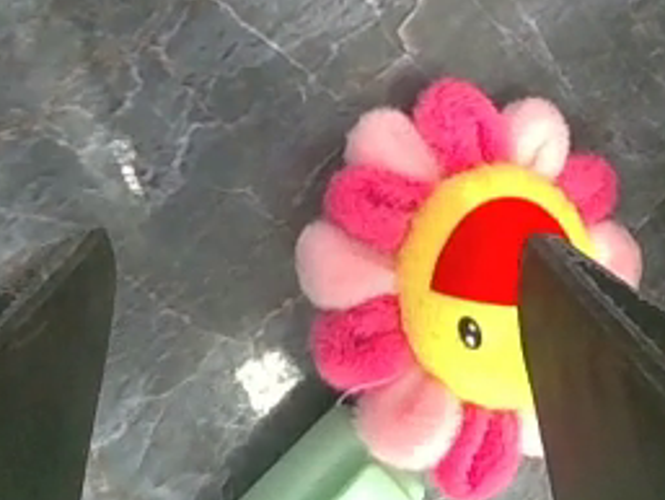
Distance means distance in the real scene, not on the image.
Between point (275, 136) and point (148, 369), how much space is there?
0.044 metres

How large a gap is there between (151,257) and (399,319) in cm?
4.2

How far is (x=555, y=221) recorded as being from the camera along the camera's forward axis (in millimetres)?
172

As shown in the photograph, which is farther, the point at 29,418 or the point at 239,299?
the point at 239,299

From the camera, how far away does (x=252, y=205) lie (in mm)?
171

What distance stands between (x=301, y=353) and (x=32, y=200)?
0.176ft

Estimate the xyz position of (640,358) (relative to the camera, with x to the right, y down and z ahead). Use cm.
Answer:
(2.9, 1.0, 9.8)

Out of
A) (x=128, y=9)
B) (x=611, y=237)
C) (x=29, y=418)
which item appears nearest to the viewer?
(x=29, y=418)

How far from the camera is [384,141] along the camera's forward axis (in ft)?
0.543

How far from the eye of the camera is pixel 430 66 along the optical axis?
177 millimetres

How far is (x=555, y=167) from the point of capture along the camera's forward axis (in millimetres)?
177

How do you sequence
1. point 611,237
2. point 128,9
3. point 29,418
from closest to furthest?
point 29,418 → point 128,9 → point 611,237

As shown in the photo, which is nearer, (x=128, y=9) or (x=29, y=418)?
(x=29, y=418)

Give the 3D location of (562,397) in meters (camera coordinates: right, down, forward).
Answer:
(0.028, 0.017, 0.125)

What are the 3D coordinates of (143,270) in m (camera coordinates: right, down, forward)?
(-0.031, 0.003, 0.167)

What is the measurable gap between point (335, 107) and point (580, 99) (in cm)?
5.0

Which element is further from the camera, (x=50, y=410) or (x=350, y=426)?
(x=350, y=426)

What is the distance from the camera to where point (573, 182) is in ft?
0.589

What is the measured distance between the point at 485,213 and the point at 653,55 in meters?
0.055

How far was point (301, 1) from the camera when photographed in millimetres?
166

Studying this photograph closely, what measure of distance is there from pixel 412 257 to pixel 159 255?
0.041 metres

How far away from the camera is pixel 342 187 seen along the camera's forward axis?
161 mm

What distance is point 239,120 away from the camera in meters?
0.167
